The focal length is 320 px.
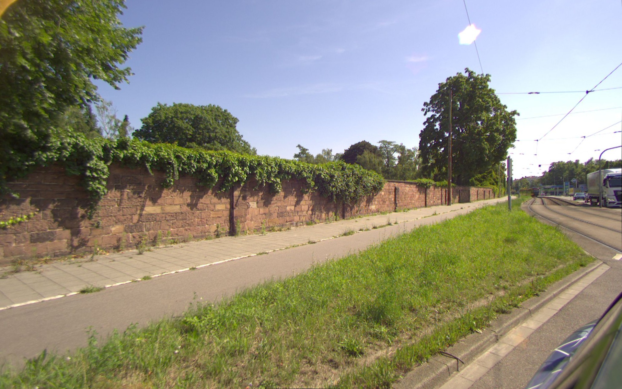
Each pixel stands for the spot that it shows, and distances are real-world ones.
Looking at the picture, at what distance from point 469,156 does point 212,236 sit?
113ft

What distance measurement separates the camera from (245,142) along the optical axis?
204 feet

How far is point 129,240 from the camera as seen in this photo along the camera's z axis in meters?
7.44

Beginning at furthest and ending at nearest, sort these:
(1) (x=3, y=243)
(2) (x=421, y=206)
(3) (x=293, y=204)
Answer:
(2) (x=421, y=206)
(3) (x=293, y=204)
(1) (x=3, y=243)

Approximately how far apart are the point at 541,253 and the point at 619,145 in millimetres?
32310

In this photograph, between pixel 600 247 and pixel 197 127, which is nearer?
pixel 600 247

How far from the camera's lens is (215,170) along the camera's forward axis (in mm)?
9272

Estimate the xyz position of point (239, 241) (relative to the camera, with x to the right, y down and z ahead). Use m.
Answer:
(-1.82, 1.32, 8.74)

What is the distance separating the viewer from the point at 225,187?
997 centimetres

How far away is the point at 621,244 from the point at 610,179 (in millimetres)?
32036

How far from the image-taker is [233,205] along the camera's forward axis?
33.3ft

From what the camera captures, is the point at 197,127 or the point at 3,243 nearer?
the point at 3,243

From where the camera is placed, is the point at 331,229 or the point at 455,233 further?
the point at 331,229

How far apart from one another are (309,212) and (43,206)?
8898mm

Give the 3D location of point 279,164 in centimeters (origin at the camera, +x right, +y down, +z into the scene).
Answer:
(-99, -91, 1146)

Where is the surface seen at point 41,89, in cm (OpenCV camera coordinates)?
(-552, -203, 670)

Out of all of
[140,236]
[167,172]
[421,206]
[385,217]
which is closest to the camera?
[140,236]

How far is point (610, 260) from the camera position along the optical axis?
705 cm

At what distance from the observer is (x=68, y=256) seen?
21.1 feet

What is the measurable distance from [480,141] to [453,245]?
3207 centimetres

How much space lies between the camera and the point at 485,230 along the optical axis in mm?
10012

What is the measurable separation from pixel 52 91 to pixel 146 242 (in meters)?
3.79

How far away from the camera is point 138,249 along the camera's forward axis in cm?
733
